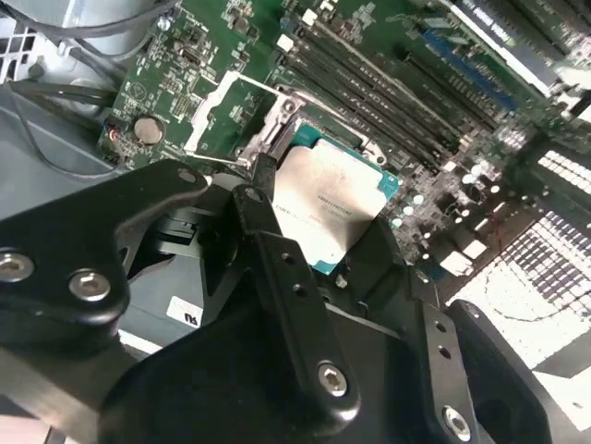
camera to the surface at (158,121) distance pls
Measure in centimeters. 27.3cm
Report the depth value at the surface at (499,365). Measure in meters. 0.096m
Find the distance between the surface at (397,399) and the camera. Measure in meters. 0.074m
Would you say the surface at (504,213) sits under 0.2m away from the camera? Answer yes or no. no
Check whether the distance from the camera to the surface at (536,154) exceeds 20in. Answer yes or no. no
